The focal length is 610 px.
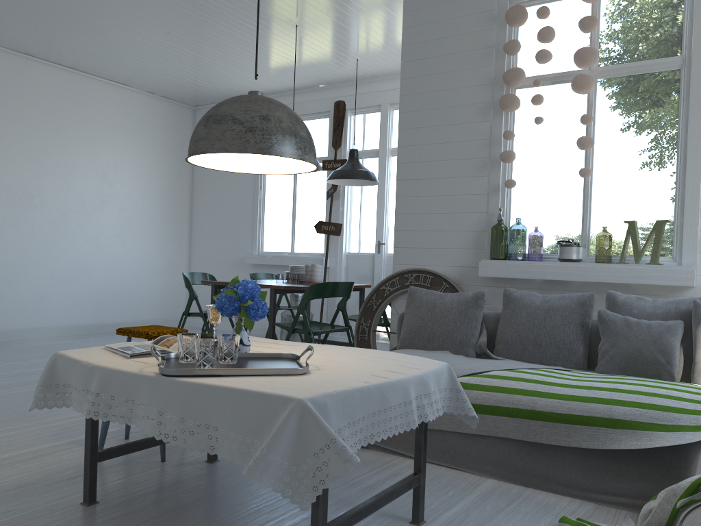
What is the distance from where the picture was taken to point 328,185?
8.63 meters

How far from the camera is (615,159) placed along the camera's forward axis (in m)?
4.44

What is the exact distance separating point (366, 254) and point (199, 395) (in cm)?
628

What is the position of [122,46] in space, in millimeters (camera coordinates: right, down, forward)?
(-2754, -2754, 7343)

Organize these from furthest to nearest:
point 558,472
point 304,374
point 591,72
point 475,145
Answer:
point 475,145 → point 591,72 → point 558,472 → point 304,374

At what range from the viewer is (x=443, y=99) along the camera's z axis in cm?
511

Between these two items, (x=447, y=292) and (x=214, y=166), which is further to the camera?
(x=447, y=292)

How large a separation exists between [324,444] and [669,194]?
3.42 metres

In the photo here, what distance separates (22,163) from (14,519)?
6.41 meters

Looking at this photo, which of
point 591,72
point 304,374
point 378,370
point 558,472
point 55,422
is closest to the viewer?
point 304,374

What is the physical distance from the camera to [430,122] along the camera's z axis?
17.0 feet

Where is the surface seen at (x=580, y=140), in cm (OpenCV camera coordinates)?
(165, -96, 435)

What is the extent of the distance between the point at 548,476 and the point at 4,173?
737cm

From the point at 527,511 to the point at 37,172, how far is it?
7531 mm

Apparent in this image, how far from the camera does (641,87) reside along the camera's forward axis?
4.34m

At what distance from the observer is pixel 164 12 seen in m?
6.28

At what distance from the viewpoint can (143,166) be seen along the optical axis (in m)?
9.37

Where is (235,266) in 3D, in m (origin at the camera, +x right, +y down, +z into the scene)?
(-1.83, -0.12, 9.64)

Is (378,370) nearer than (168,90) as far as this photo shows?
Yes

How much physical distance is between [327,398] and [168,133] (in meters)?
8.61

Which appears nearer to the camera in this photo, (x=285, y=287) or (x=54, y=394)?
(x=54, y=394)

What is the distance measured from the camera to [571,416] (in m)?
3.15

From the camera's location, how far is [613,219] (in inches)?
175
